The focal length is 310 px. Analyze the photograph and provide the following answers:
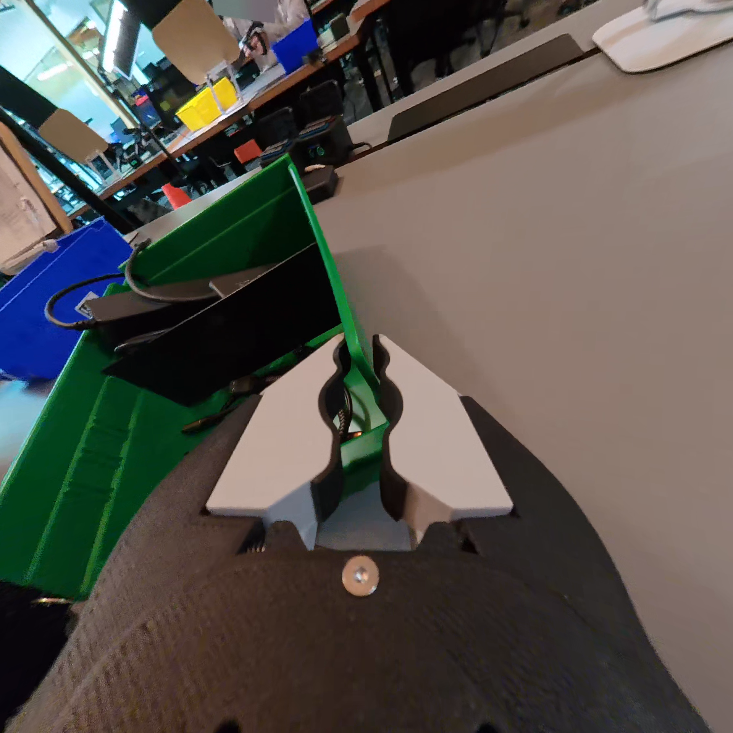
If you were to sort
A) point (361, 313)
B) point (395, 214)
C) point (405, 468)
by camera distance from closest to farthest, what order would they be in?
point (405, 468), point (361, 313), point (395, 214)

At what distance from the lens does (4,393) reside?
555 millimetres

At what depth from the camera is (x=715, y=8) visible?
294mm

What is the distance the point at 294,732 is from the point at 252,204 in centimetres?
34.7

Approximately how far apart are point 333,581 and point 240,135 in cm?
217.2

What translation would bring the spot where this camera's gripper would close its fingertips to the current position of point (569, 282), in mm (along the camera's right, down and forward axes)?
(138, -43, 56)

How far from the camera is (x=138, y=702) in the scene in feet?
0.13

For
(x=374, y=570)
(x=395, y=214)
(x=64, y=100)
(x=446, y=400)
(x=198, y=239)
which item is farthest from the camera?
(x=64, y=100)

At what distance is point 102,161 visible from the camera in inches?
80.04

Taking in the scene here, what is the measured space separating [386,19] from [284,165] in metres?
1.67

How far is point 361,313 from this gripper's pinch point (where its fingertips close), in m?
0.13

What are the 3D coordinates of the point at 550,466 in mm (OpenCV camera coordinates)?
(93, 50, 155)

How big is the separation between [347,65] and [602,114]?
6.737ft

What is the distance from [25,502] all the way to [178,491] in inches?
7.55

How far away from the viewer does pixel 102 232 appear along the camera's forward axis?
53.4 centimetres

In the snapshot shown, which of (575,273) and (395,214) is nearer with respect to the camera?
(575,273)

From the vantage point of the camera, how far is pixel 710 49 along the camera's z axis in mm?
278

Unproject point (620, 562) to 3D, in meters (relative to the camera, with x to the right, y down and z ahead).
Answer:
(0.104, 0.081, 0.126)

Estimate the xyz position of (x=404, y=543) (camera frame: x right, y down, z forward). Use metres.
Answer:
(0.020, 0.094, 0.163)

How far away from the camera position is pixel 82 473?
201mm

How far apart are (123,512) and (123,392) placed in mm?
94

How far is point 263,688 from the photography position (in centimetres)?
3.9

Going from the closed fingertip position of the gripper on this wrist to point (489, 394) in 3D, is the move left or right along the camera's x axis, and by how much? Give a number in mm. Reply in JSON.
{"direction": "right", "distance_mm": 75}

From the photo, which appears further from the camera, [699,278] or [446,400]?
[699,278]

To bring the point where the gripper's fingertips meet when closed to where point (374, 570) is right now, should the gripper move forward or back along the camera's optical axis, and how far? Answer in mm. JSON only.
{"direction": "back", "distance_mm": 101}

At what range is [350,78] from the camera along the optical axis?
6.406ft

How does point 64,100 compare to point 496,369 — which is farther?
point 64,100
